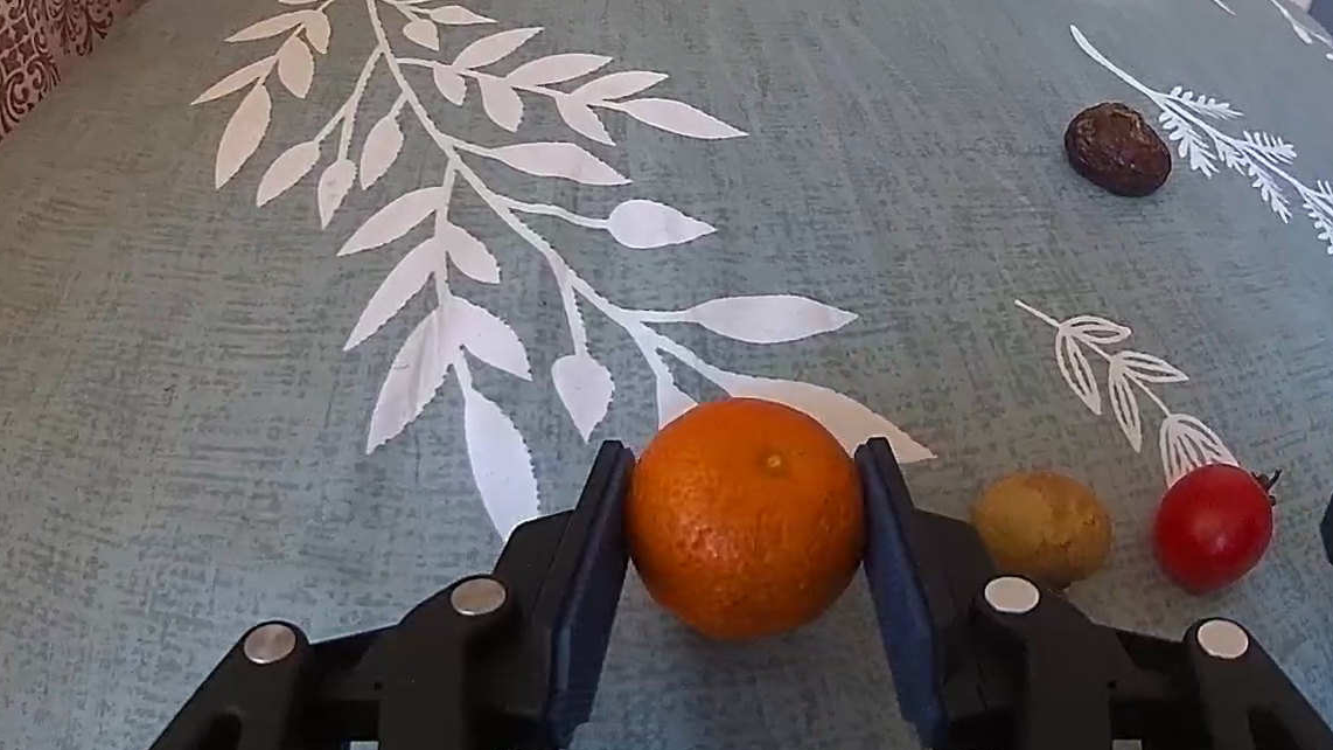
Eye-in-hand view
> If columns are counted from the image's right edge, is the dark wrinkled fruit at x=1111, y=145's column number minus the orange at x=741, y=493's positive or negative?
negative
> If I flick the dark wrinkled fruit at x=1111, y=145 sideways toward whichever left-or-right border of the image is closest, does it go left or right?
right
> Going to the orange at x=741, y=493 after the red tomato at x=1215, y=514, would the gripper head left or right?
left
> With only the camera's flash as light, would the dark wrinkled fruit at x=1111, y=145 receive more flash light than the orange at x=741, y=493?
no
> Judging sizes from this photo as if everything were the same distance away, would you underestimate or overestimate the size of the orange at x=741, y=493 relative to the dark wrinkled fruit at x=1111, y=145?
overestimate
